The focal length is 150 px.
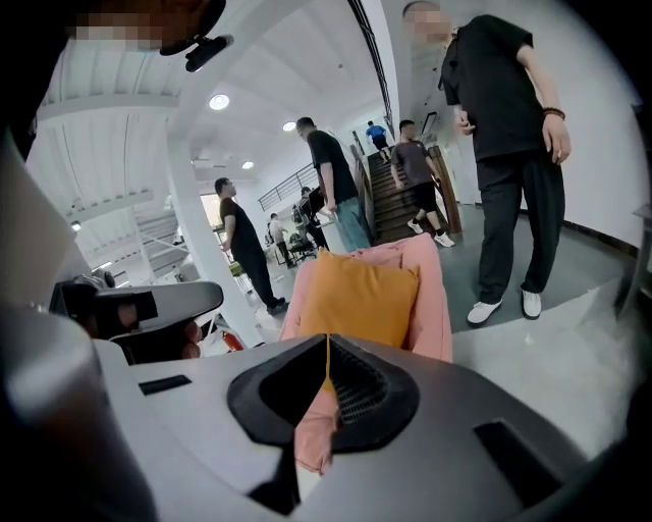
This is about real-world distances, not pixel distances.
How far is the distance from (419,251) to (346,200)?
0.910m

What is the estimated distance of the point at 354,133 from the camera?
4.912m

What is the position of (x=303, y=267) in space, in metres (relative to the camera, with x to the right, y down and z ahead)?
(-0.145, 0.043, 0.773)

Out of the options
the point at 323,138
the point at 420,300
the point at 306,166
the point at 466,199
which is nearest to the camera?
the point at 420,300

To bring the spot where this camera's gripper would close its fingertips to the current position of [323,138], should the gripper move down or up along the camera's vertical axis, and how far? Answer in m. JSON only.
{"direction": "up", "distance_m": 1.089}

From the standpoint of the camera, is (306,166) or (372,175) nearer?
(372,175)

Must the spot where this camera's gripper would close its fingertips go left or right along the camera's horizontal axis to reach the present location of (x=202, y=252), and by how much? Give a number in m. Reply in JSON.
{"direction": "left", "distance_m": 1.188}

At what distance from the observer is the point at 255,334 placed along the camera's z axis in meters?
1.466

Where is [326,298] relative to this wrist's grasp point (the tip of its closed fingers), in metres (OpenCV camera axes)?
(-0.009, 0.070, 0.371)

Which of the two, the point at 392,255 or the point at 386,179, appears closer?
the point at 392,255

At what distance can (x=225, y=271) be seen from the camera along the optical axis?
134.4 cm

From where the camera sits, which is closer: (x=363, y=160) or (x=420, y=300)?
(x=420, y=300)

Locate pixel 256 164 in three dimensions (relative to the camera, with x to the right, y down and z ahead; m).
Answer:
(-3.458, -4.340, 6.014)

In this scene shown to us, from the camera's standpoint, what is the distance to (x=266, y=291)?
1.665 m

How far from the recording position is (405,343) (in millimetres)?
427

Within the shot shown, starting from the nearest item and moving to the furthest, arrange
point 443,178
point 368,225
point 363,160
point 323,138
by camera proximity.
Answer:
point 323,138, point 443,178, point 368,225, point 363,160

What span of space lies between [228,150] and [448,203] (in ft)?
22.481

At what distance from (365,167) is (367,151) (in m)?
1.957

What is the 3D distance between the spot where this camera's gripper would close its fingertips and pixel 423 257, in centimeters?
46.8

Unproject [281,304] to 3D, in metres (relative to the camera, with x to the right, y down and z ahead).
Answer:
(-0.603, 0.547, 1.774)

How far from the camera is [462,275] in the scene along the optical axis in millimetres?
1094

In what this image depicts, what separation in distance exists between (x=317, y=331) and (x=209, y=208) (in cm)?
762.4

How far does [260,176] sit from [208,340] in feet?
24.158

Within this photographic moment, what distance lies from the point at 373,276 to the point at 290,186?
22.836 ft

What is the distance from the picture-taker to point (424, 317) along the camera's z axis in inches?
14.97

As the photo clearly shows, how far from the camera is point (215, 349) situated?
57.72 inches

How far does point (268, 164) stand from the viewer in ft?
20.467
